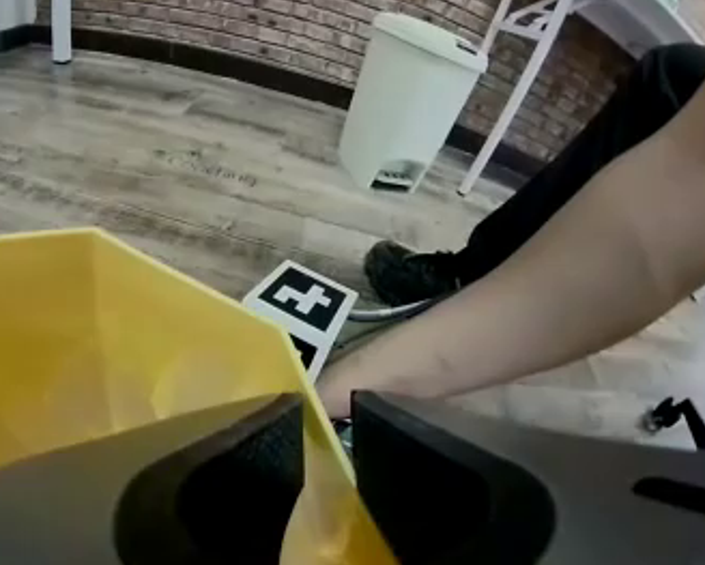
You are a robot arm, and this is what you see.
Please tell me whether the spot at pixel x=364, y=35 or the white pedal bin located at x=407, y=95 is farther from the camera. the spot at pixel x=364, y=35
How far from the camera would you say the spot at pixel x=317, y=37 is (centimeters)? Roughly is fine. 99cm
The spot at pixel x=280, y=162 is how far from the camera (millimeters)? 753mm
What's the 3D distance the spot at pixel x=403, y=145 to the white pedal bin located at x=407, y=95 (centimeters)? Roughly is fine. 12cm
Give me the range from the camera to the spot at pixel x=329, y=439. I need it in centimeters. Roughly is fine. 11cm
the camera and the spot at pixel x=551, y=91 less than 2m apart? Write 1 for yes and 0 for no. 1
